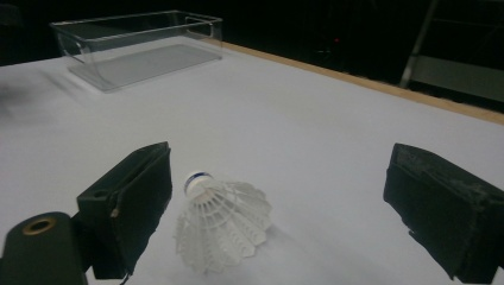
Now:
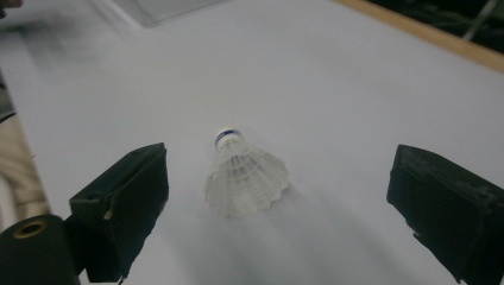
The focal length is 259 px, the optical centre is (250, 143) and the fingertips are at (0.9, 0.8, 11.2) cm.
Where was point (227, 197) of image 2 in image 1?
[203, 248]
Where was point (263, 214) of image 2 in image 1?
[247, 262]
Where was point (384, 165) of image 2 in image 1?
[365, 193]
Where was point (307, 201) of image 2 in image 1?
[294, 240]
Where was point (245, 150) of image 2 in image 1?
[220, 182]
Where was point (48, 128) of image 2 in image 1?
out of view
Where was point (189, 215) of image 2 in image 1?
[157, 277]
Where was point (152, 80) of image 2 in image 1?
[112, 136]
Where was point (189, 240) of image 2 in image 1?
out of view
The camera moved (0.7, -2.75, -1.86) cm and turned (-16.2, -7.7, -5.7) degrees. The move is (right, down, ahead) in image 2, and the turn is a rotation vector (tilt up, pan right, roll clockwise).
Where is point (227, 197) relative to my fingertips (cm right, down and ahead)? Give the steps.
Match in image 1: (203, 248)
Lens distortion: small
Corrected for the turn = (203, 248) rotated by (16.2, 7.7, 5.7) degrees = (235, 166)
Shift in y = 166 - 197 = -31 px
Pixels from centre = 166 - 143 = 23 px
Depth = (focal length * move down - pixels from centre * move ahead) / shift = (259 * (-2.75) - 23 * (-1.86)) / (-31) = (-712.25 - (-42.78)) / (-31) = -669.47 / (-31) = 21.6 cm
Right of the camera = (x - centre x) * depth / focal length = (227 - 250) * 21.6 / 259 = -1.9 cm
Down from the camera = (y - centre y) * depth / focal length = (197 - 143) * 21.6 / 259 = 4.5 cm
Offset = (right, down, depth) - fingertips = (-1.9, 4.5, 21.6) - (0.9, 0.8, 11.2) = (-2.8, 3.7, 10.4) cm
Between the fingers? no
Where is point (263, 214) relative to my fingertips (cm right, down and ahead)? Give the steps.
Match in image 1: (247, 262)
Lens distortion: small
Corrected for the turn = (247, 262) rotated by (16.2, 7.7, 5.7) degrees = (273, 183)
Shift in y = 183 - 214 = -31 px
Pixels from centre = 183 - 143 = 40 px
Depth = (focal length * move down - pixels from centre * move ahead) / shift = (259 * (-2.75) - 40 * (-1.86)) / (-31) = (-712.25 - (-74.4)) / (-31) = -637.85 / (-31) = 20.6 cm
Right of the camera = (x - centre x) * depth / focal length = (263 - 250) * 20.6 / 259 = 1.0 cm
Down from the camera = (y - centre y) * depth / focal length = (214 - 143) * 20.6 / 259 = 5.6 cm
Offset = (right, down, depth) - fingertips = (1.0, 5.6, 20.6) - (0.9, 0.8, 11.2) = (0.1, 4.8, 9.4) cm
Between the fingers? no
